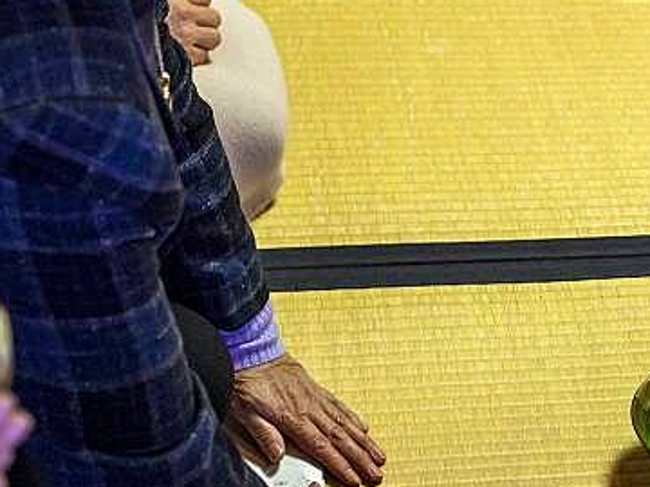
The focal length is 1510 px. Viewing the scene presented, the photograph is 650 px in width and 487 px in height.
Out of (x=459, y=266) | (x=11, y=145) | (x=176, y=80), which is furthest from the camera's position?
(x=459, y=266)

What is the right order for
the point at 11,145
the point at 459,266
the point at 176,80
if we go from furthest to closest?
the point at 459,266 > the point at 176,80 > the point at 11,145

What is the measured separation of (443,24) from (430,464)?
81cm

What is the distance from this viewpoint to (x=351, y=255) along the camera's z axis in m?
2.04

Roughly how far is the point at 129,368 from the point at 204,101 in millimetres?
601

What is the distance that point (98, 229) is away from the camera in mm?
1236

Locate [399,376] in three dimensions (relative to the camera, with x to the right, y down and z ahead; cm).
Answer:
(9, 17, 190)

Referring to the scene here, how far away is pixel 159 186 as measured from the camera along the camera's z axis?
1.25 metres

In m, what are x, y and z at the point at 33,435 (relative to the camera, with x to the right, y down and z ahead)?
(-0.25, 0.17, 1.38)

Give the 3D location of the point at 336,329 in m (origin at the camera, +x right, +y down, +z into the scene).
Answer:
(0.02, 0.11, 1.96)

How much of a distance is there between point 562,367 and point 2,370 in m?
1.15

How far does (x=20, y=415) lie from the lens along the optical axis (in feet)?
2.82

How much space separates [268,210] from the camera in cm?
211

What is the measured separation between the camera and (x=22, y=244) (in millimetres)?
1238

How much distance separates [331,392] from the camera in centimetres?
189

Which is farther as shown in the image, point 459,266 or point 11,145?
point 459,266

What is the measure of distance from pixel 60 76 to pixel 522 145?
1.08m

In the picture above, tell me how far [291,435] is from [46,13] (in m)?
0.73

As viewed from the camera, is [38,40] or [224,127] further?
[224,127]

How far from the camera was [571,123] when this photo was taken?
2206mm

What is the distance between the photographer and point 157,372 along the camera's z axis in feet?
4.34

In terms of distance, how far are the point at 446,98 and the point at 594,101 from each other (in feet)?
0.74
